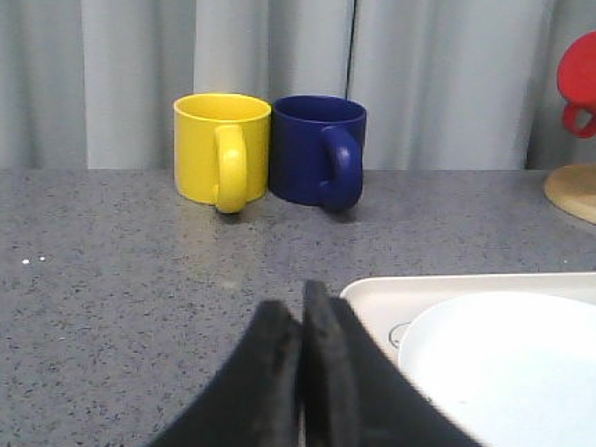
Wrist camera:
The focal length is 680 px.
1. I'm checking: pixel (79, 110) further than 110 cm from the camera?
No.
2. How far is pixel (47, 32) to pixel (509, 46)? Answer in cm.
45.0 cm or so.
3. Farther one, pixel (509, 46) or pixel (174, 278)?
Pixel (509, 46) is further.
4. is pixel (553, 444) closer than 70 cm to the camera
Yes.
